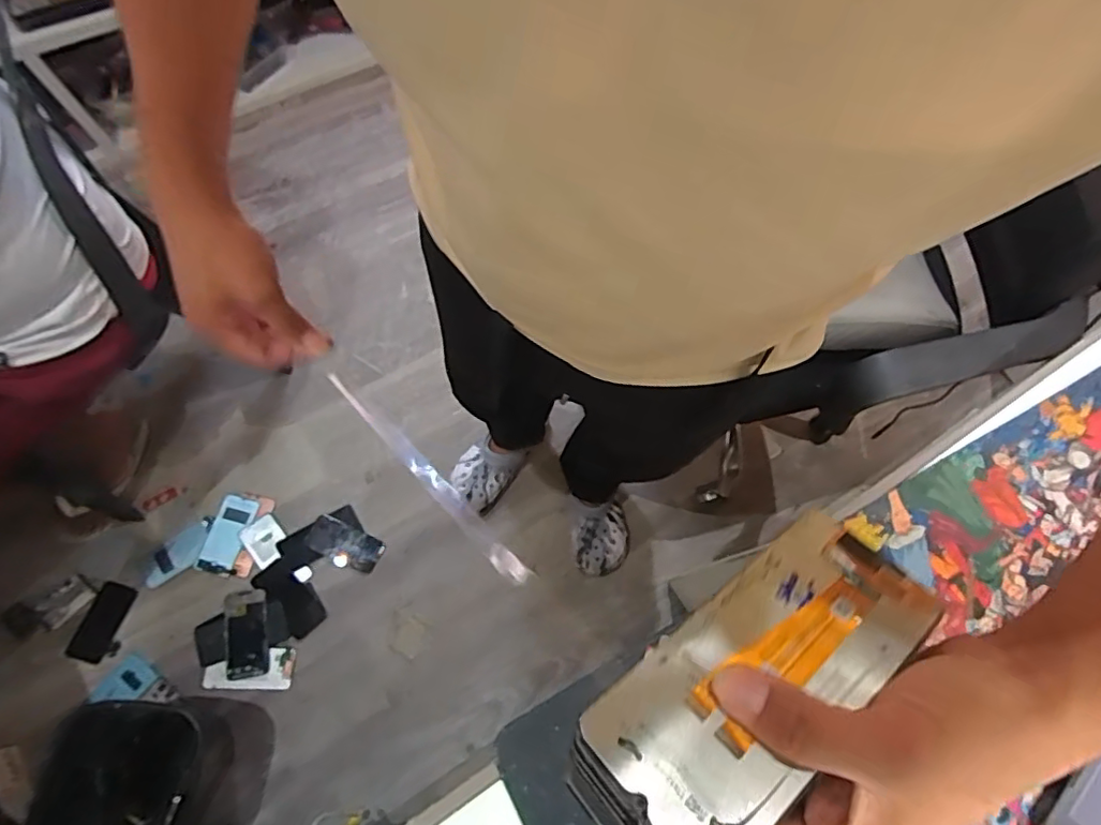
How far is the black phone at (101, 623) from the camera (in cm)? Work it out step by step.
Opposite edges: (125, 584), (82, 662)
Real span parallel to the image plane ≈ 17.6 cm
Apparent span = sqrt((125 - 82)^2 + (662 - 584)^2) = 89 px
Focal length ≈ 600 px
Depth = focal length * real span / apparent span = 600 * 17.6 / 89 = 118.7 cm
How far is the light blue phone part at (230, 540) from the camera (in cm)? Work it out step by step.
Opposite edges: (239, 494), (211, 573)
Real span parallel to the image plane ≈ 17.1 cm
Apparent span = sqrt((239 - 211)^2 + (573 - 494)^2) = 84 px
Depth = focal length * real span / apparent span = 600 * 17.1 / 84 = 122.1 cm
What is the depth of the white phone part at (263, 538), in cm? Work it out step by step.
Opposite edges: (247, 554), (283, 528)
Real span parallel to the image plane ≈ 8.9 cm
Apparent span = sqrt((283 - 247)^2 + (554 - 528)^2) = 44 px
Depth = focal length * real span / apparent span = 600 * 8.9 / 44 = 121.4 cm
